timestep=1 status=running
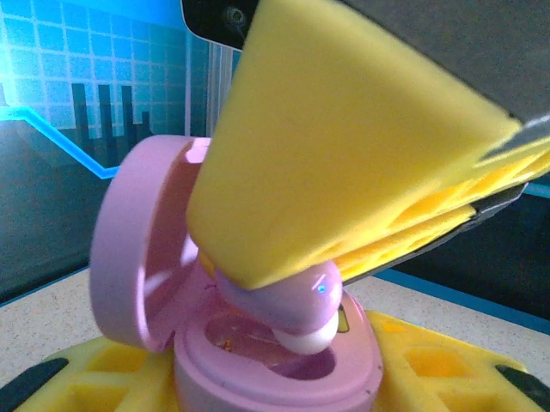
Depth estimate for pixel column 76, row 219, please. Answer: Approximately 0.552 m.
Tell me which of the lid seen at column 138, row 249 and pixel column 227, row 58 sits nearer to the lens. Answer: The lid seen at column 138, row 249 is the nearer one.
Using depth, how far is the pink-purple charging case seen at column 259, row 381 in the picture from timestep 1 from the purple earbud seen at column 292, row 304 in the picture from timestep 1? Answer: I'd say 0.014 m.
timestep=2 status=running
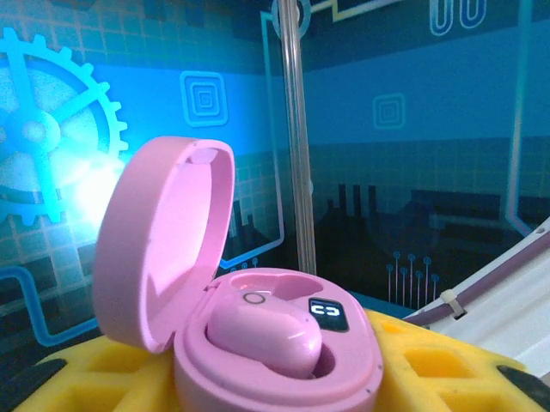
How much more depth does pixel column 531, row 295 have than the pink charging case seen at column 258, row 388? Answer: About 0.134 m further away.
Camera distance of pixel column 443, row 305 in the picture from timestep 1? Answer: Approximately 0.562 m.
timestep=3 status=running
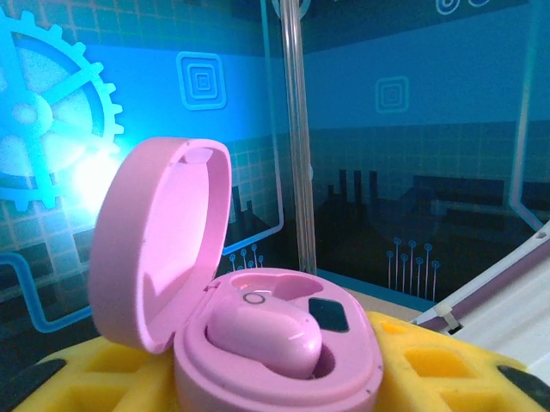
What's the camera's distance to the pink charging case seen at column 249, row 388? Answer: It's roughly 0.051 m from the lens.
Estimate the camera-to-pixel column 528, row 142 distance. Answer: 0.591 m.
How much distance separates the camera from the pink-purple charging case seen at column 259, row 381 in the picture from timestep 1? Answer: Around 0.050 m.
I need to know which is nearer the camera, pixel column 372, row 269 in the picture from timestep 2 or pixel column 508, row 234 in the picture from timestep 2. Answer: Pixel column 508, row 234 in the picture from timestep 2 is closer.
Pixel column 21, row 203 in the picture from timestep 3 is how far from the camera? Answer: 0.501 m.
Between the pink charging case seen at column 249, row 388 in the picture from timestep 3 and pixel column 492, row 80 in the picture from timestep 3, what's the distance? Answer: I'd say 0.729 m.
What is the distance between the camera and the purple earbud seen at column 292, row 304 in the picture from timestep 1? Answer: Around 0.047 m.
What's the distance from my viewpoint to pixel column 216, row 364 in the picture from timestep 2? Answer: The depth is 0.054 m.
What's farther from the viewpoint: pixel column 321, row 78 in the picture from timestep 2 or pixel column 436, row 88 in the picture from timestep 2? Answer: Pixel column 321, row 78 in the picture from timestep 2 is farther.
